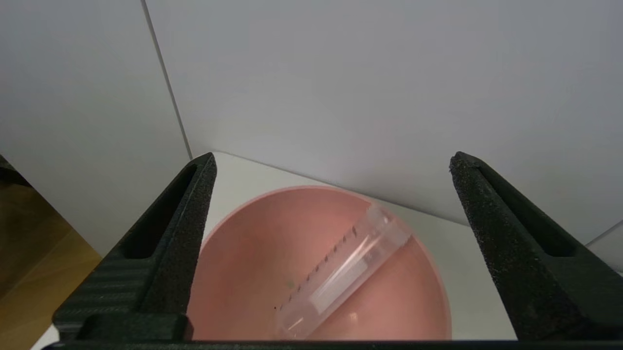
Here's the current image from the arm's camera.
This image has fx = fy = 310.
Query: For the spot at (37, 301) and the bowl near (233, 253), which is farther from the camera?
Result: spot at (37, 301)
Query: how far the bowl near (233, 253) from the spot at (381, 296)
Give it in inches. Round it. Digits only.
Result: 4
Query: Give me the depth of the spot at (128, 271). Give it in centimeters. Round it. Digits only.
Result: 7
